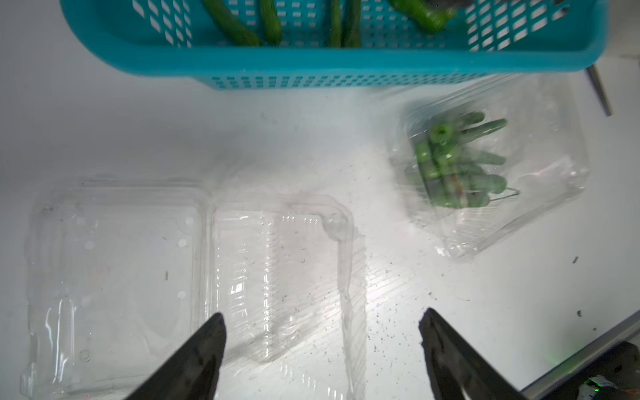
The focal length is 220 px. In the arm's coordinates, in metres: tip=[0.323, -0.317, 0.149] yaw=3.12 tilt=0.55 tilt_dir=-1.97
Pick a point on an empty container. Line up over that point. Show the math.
Empty container: pixel (277, 277)
Where the gripper would land: (289, 255)
Offset right in the image ≈ -0.013 m
Offset up in the image ≈ -0.019 m
Image right, in the arm's axes = (cos(yaw), sin(yaw)) = (cos(3.12), sin(3.12)) = (-1.000, 0.022)
Image up, in the arm's axes = (-sin(yaw), cos(yaw)) = (-0.022, -1.000)
Move = offset right × image right + offset up × image up = -0.013 × (-1.000, 0.022) + (-0.019) × (-0.022, -1.000) = (0.013, 0.019) m
Target = tip + move = (0.323, -0.317) + (0.013, 0.019) = (0.336, -0.298) m
Distance to move = √(0.013² + 0.019²) = 0.023 m
Lined up before the move (within 0.02 m)? 0.023 ≥ 0.02, so no
